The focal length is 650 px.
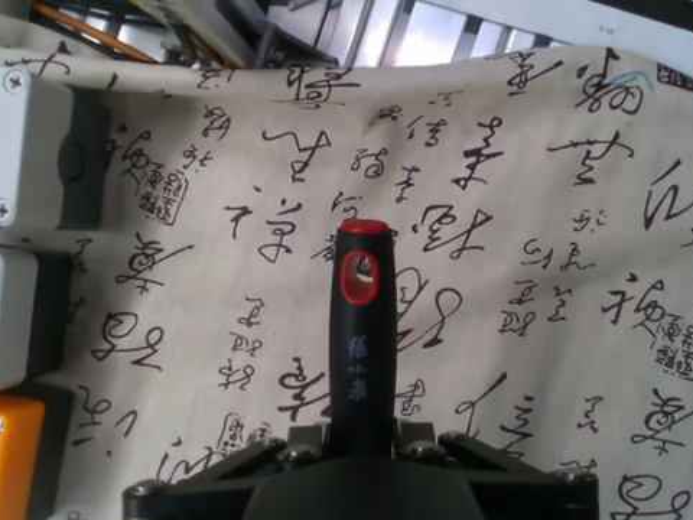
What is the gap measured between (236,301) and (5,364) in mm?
119

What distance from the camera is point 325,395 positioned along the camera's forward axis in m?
0.38

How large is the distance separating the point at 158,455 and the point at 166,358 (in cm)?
5.7

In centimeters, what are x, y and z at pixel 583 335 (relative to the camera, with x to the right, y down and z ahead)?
(13.2, 4.2, 35.9)

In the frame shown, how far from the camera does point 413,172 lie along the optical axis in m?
0.37

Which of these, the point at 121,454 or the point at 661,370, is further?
the point at 121,454

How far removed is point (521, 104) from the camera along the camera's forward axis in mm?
354

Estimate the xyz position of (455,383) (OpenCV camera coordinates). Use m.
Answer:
(0.062, 0.070, 0.367)

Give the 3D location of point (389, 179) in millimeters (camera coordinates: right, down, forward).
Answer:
(24, -46, 369)

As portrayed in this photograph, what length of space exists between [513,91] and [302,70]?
0.11 metres

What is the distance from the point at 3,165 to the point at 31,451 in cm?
15.2

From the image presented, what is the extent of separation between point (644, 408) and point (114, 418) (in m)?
0.30

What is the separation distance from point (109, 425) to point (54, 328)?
0.211 feet

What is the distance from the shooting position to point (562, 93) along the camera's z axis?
0.35 meters

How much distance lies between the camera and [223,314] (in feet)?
1.24

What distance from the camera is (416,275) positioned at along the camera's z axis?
1.196ft

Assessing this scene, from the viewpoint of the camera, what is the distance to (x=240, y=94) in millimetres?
341

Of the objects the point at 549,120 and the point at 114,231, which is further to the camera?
the point at 114,231

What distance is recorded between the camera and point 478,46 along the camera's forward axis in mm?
366

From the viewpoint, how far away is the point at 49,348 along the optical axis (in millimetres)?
378
